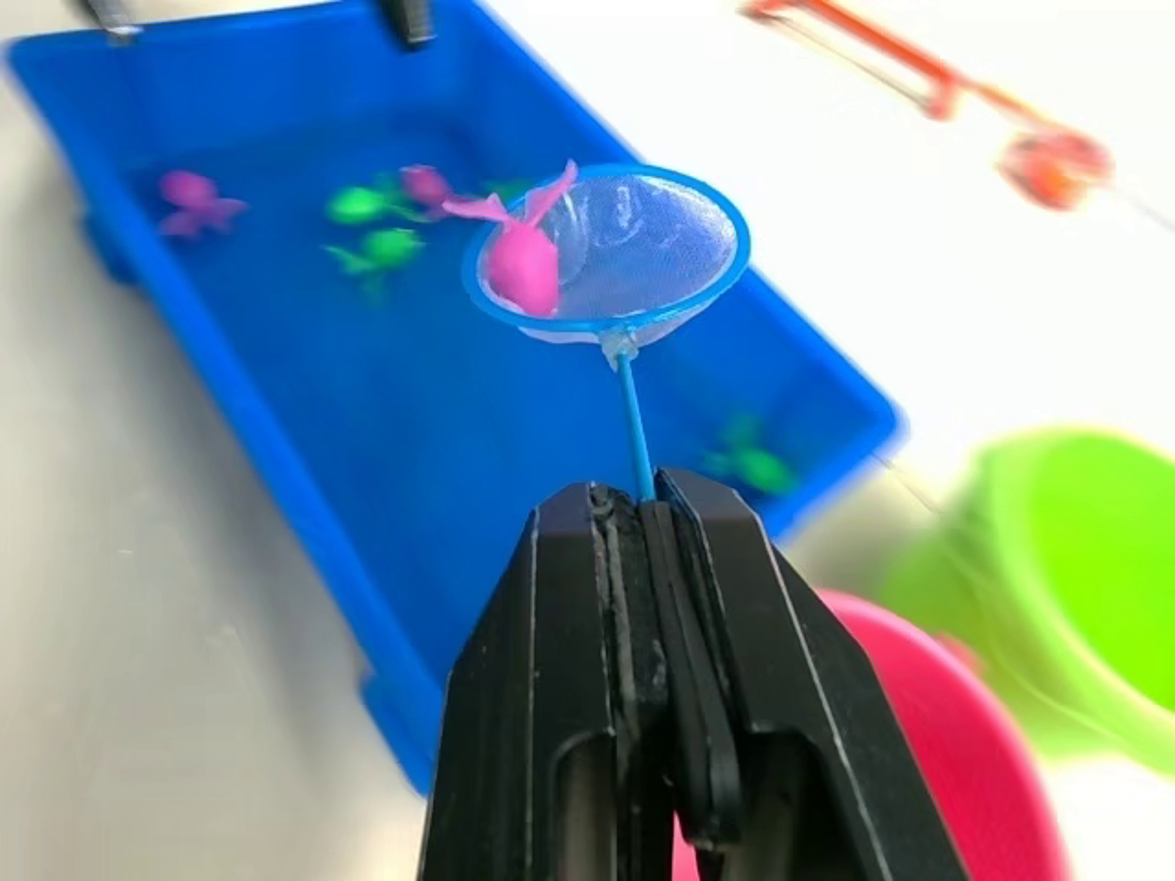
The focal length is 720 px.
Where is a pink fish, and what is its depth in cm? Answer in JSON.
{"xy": [193, 193], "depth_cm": 28.4}
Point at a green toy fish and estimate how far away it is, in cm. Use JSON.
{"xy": [386, 248], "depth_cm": 31.2}
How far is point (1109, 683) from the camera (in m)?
0.20
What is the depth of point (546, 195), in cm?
19.6
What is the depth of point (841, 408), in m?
0.26
